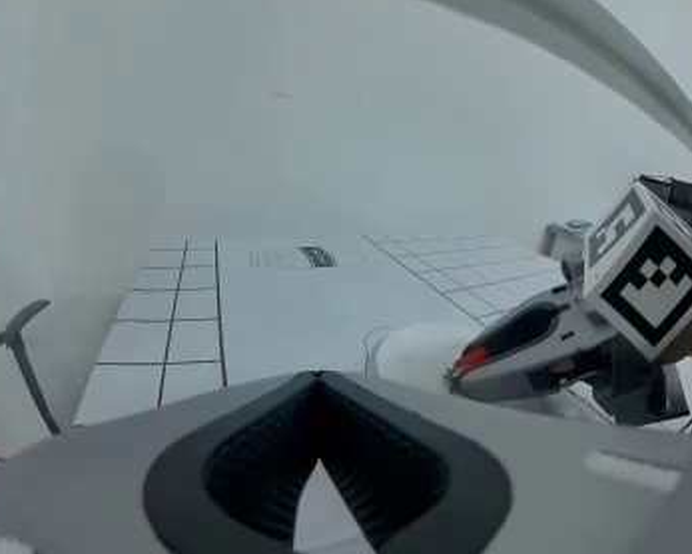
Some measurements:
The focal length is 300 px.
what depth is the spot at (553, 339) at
Roughly 198 millimeters.
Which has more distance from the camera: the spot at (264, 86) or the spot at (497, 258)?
That's the spot at (497, 258).
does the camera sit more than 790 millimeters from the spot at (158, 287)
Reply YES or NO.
NO
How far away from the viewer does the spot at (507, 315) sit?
It's 274 millimeters away.
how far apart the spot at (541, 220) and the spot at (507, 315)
Straight line: 874 millimeters.
